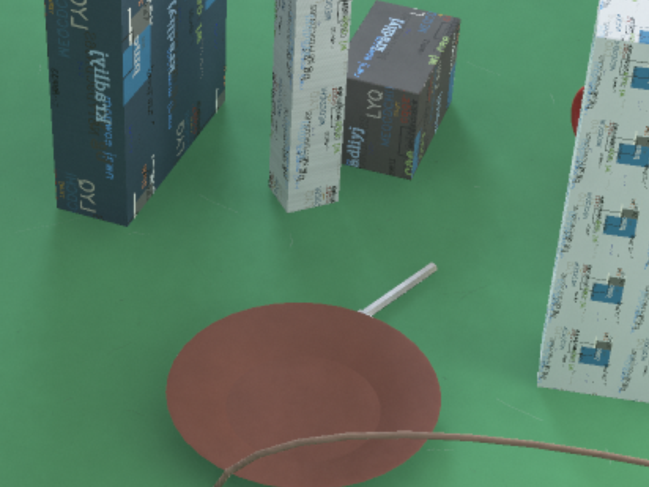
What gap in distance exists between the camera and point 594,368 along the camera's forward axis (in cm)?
117.8

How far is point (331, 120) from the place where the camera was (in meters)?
1.304

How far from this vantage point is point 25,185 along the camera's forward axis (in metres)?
1.353

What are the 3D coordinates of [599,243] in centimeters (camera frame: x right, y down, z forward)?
(17.7, 0.0, 111.4)

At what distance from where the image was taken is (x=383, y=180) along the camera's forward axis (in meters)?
1.382

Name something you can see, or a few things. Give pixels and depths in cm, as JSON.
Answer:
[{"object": "hex key", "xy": [399, 290], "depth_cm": 126.3}, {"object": "plate", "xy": [303, 393], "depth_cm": 117.5}, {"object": "box", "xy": [397, 87], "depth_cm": 133.9}]

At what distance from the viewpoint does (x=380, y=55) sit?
1.374 m

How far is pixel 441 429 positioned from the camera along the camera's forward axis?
3.803 ft

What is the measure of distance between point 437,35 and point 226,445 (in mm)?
438

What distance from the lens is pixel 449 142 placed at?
1.429 metres

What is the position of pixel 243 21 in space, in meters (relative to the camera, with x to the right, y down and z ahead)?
(-0.072, -0.198, 1.564)

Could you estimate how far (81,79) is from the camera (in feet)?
4.101
